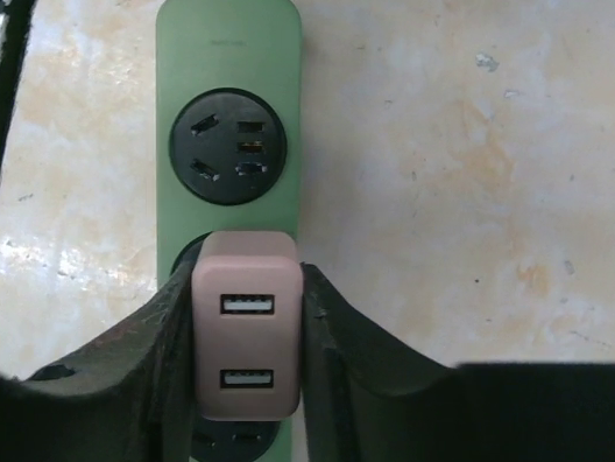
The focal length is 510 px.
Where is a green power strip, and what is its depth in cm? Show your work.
Location: (227, 29)
Edges: (157, 137), (299, 137)
Size in the image = 299 - 157 = 142 px
Real size ≈ 4.5 cm
Depth = focal length × real size / size in the image = 510 × 4.5 / 142 = 16.2 cm
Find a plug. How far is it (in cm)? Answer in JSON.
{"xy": [247, 280], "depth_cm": 11.5}
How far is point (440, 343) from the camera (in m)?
0.20
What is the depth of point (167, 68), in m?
0.15
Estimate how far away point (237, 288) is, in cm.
11.5
